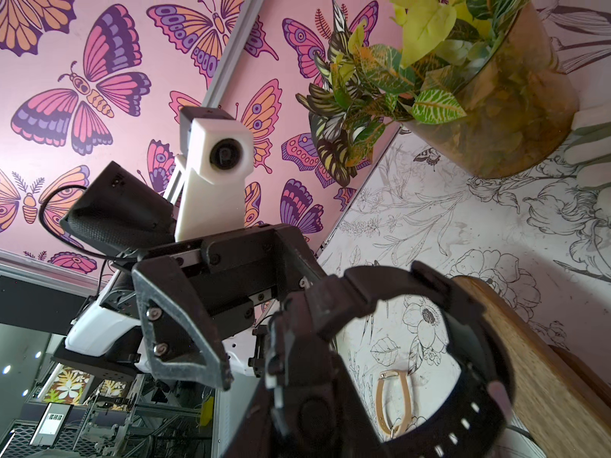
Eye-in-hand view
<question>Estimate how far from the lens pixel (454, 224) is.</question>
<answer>Roughly 39.3 cm from the viewpoint.</answer>
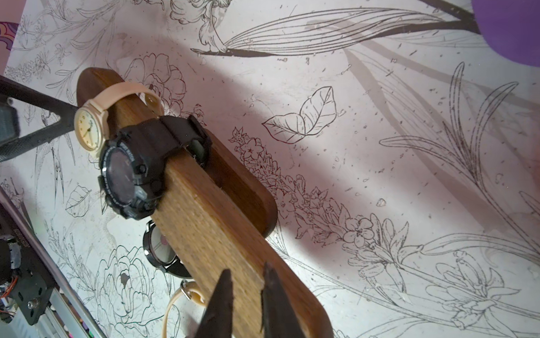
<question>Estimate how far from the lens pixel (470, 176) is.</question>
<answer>Roughly 17.2 cm from the viewpoint.</answer>
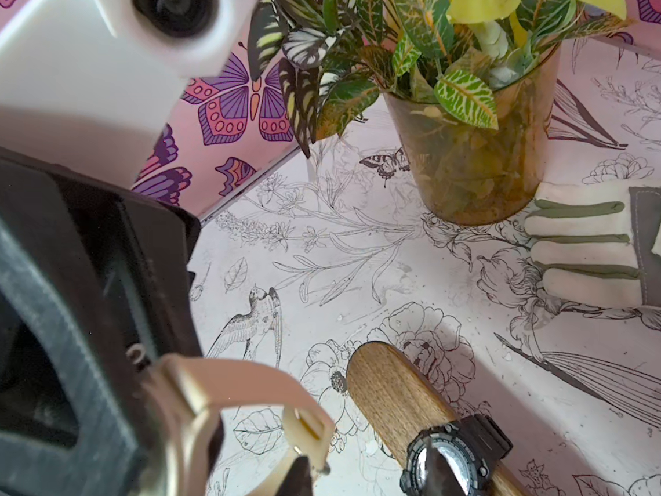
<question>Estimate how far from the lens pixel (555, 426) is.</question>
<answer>Roughly 29.7 cm from the viewpoint.</answer>
